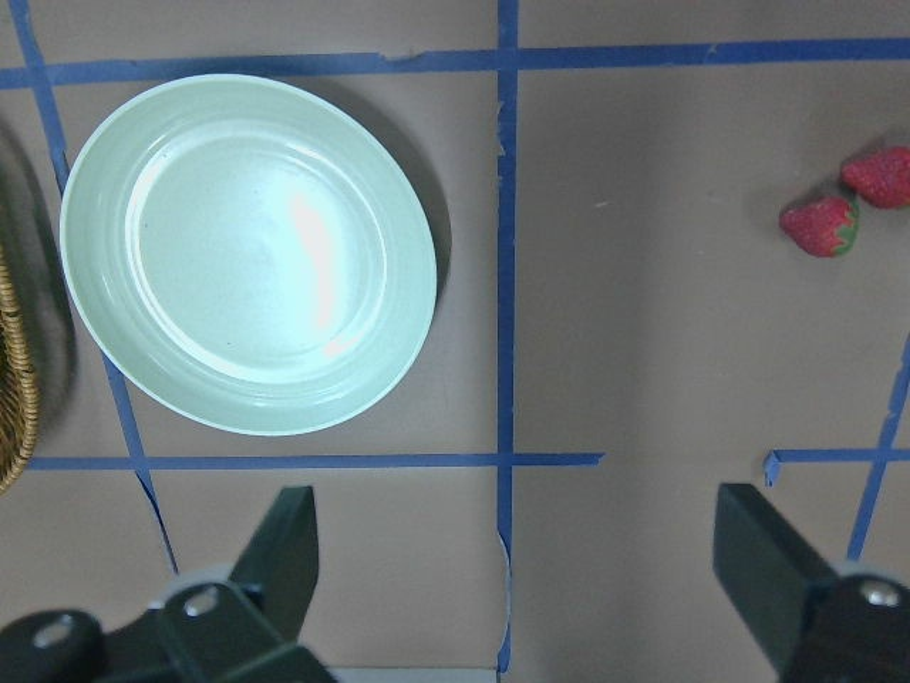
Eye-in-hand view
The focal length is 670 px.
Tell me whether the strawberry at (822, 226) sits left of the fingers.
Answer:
no
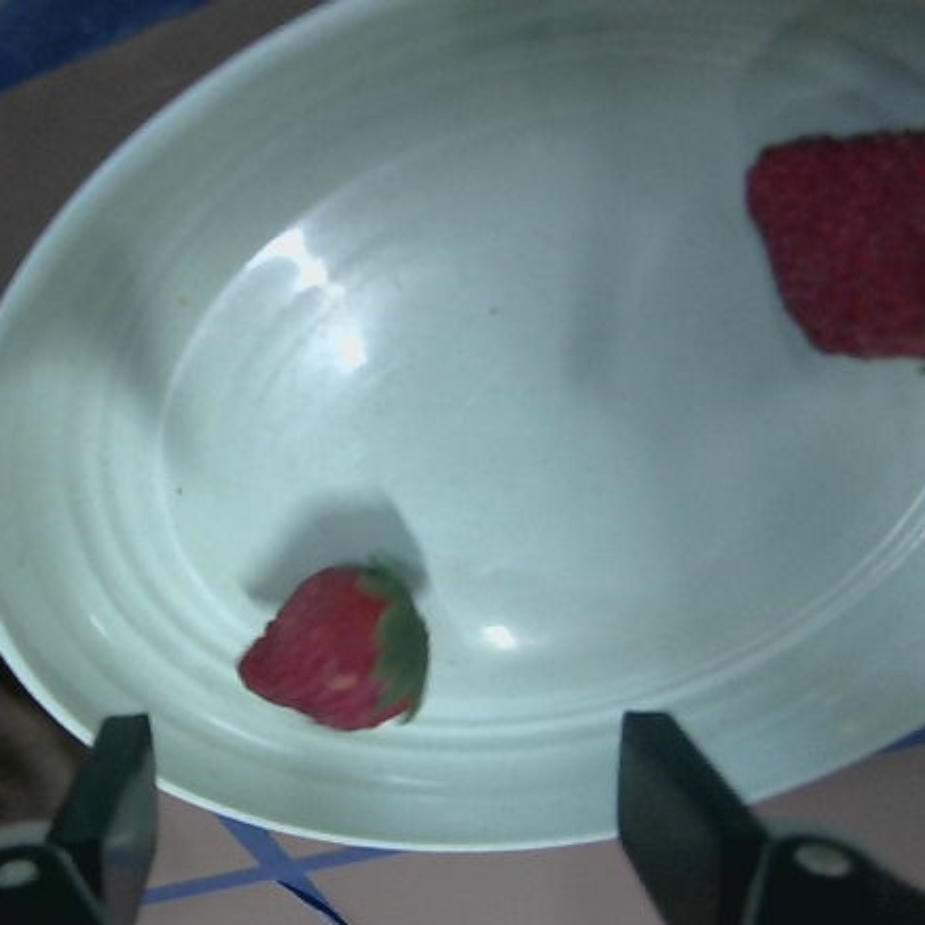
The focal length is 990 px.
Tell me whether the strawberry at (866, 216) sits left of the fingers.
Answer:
no
